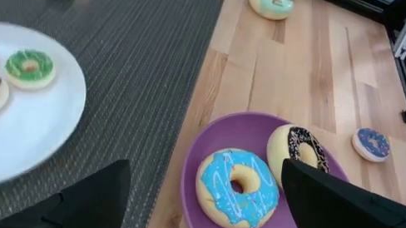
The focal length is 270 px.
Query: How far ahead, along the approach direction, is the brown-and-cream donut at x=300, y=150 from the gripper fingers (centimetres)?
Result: 16.1 centimetres along the approach axis.
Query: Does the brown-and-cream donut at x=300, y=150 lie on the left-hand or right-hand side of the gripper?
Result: Right, judging by the image.
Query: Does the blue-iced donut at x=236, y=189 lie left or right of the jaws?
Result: Right.
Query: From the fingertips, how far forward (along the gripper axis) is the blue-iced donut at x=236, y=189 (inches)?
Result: It's 5.4 inches.
